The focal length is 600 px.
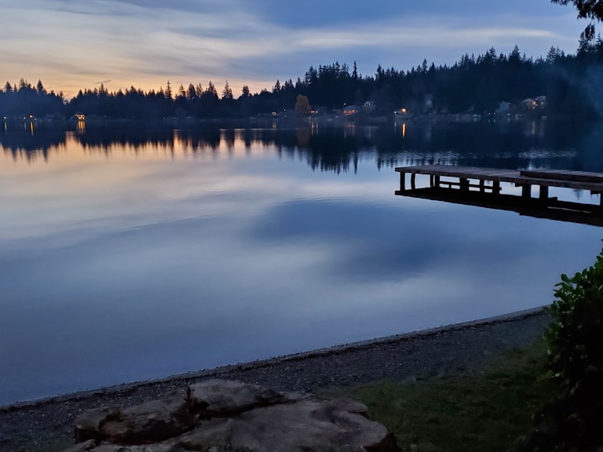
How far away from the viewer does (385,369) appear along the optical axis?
8.36m

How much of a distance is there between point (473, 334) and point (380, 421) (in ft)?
13.0

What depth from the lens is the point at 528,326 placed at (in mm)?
10057

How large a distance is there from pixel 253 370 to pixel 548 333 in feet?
15.5

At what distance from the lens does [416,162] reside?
51419 mm

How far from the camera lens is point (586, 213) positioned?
2528 centimetres

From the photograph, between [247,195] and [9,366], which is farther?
[247,195]

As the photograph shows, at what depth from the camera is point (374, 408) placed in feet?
22.1

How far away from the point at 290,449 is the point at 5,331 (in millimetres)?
11257

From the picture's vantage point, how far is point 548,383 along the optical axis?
5.28 m

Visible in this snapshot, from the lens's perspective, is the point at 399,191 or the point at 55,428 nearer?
the point at 55,428

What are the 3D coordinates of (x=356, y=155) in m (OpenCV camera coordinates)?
(5.96, -7.55, 64.58)

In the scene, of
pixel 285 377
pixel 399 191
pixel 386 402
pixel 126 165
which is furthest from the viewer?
pixel 126 165

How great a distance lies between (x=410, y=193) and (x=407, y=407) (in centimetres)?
2676

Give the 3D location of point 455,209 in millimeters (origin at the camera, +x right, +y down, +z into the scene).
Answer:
(7390, -811, 28628)

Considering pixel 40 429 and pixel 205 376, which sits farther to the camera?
pixel 205 376

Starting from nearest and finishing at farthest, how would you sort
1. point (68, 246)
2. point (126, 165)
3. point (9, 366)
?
1. point (9, 366)
2. point (68, 246)
3. point (126, 165)

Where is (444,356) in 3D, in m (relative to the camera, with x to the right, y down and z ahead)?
(2.08, 1.89, 8.71)

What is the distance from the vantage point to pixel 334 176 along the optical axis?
46.9 metres

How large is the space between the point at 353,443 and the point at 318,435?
22 centimetres

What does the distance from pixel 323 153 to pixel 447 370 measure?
205 ft

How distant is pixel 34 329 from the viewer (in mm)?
12979

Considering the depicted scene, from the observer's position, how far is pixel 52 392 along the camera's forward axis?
9.71m
